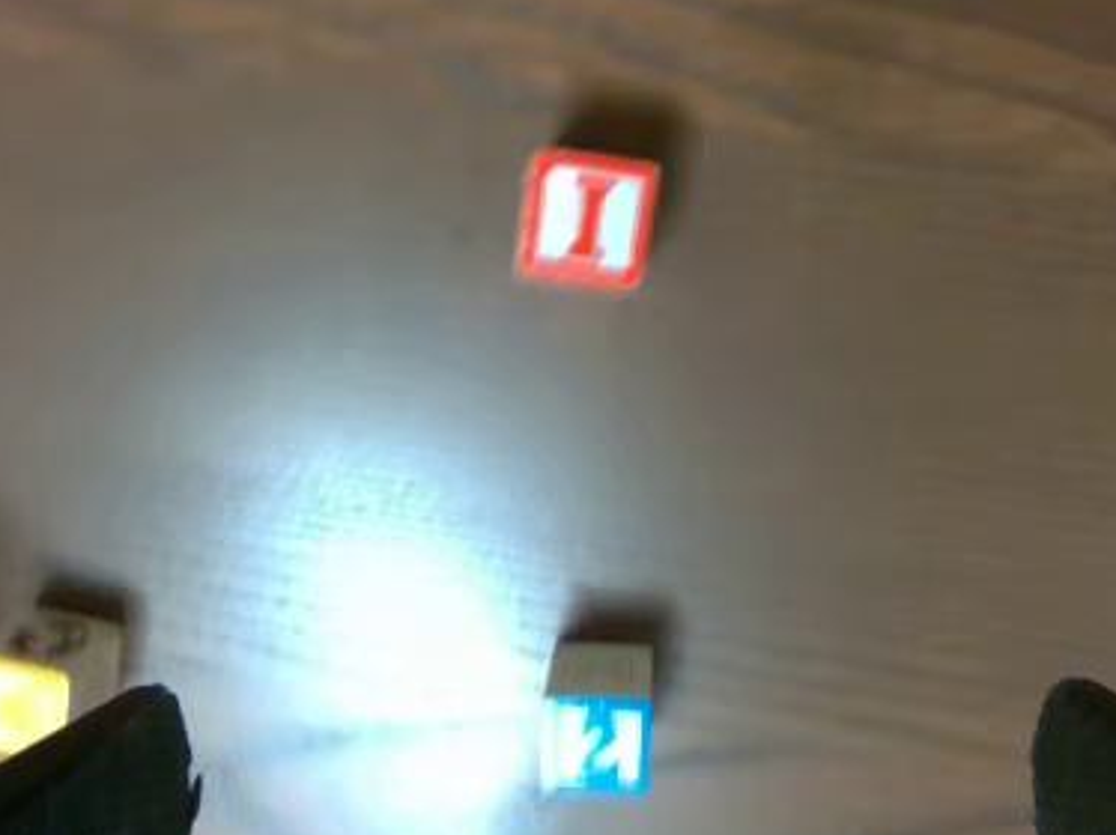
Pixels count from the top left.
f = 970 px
Q: Width of the light blue block please.
A: 30 millimeters
